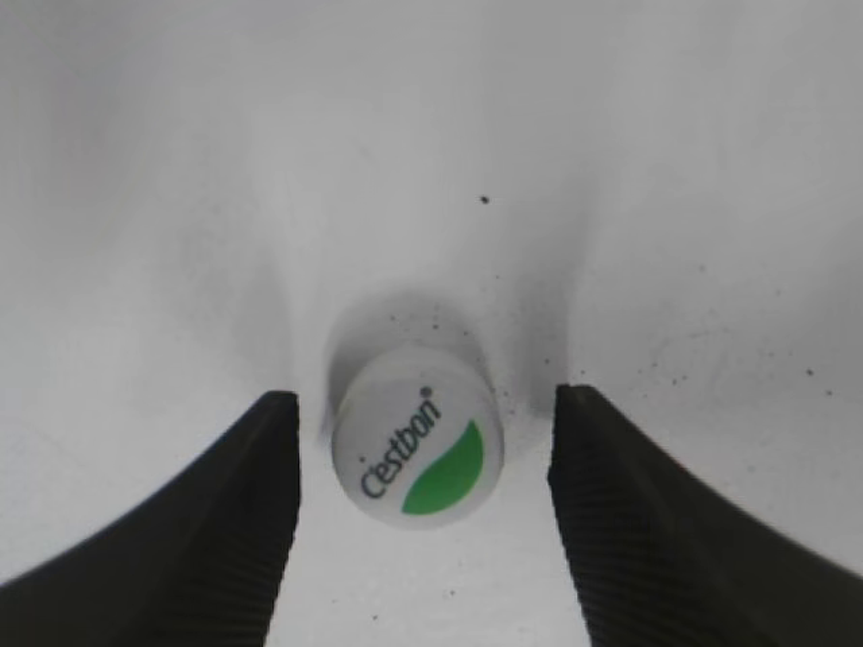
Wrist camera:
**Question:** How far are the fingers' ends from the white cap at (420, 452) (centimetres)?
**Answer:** 0.9 cm

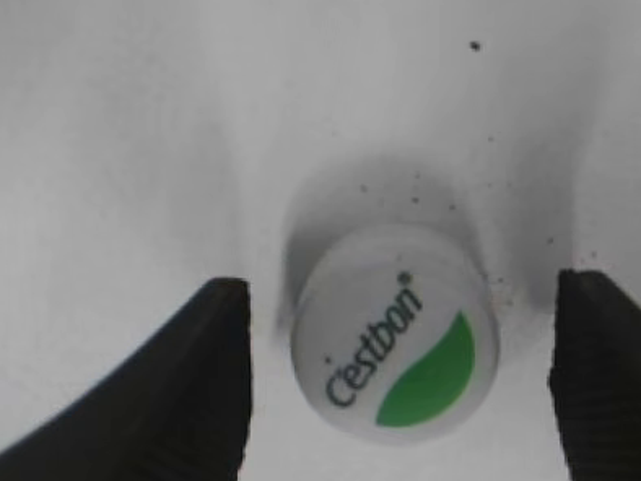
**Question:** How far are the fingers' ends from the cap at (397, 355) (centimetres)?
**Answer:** 0.9 cm

